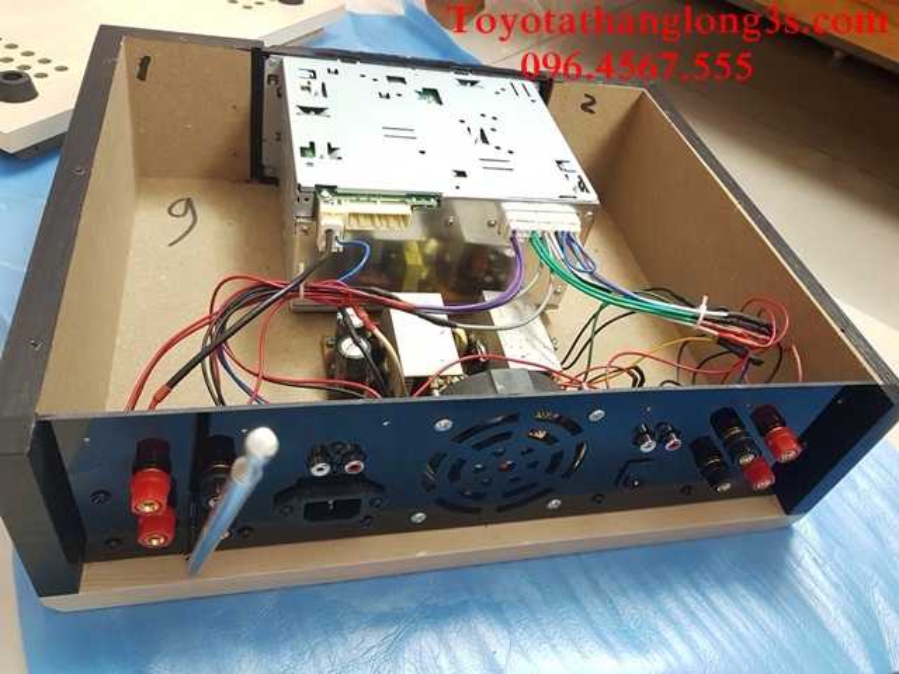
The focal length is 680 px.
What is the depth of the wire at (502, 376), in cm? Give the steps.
Edge pixels: (437, 392), (585, 388)
Actual size ≈ 6.9 cm
Size in pixels = √((585 - 437)² + (392 - 388)²) = 148 px
Depth = focal length · actual size / size in pixels = 680 · 6.9 / 148 = 31.7 cm
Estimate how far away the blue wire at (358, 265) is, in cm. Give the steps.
Edge pixels: (346, 239), (346, 282)
Actual size ≈ 2.4 cm
Size in pixels = 282 - 239 = 43 px
Depth = focal length · actual size / size in pixels = 680 · 2.4 / 43 = 38.0 cm
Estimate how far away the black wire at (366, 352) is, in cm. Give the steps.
Edge pixels: (340, 307), (387, 397)
Actual size ≈ 5.0 cm
Size in pixels = √((387 - 340)² + (397 - 307)²) = 102 px
Depth = focal length · actual size / size in pixels = 680 · 5.0 / 102 = 33.3 cm
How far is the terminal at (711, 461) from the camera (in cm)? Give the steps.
Edge pixels: (697, 438), (727, 491)
Actual size ≈ 2.9 cm
Size in pixels = √((727 - 697)² + (491 - 438)²) = 61 px
Depth = focal length · actual size / size in pixels = 680 · 2.9 / 61 = 32.3 cm
